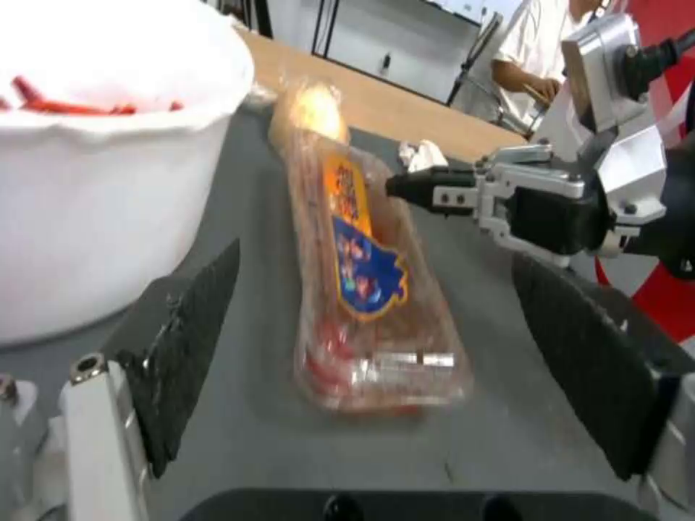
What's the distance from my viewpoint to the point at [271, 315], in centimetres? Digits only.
21.2

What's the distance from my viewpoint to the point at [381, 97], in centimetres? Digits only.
62.7

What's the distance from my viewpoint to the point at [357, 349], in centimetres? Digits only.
17.8

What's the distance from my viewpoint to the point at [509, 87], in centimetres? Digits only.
185.0

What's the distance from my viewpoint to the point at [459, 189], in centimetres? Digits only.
22.4

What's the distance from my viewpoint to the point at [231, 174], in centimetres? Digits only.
29.5

